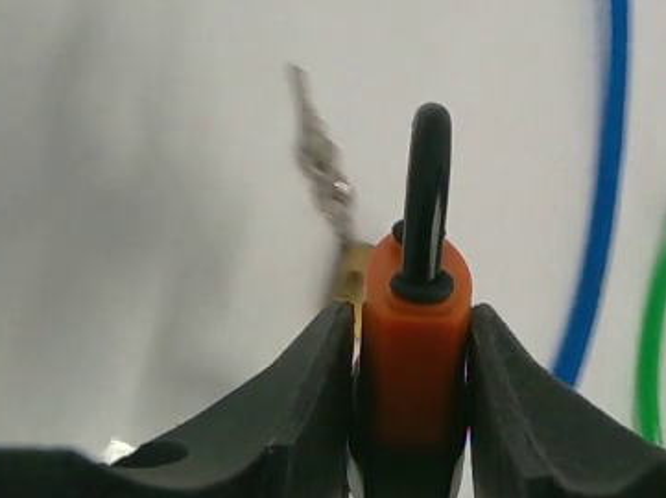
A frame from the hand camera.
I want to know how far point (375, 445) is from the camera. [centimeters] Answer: around 12.7 centimeters
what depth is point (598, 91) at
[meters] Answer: around 0.385 meters
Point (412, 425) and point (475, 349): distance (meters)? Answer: around 0.019 meters
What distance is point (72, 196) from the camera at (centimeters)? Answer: around 17.3 centimeters
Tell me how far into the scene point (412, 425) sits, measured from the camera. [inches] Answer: around 4.9 inches
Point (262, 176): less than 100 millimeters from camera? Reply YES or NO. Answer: NO
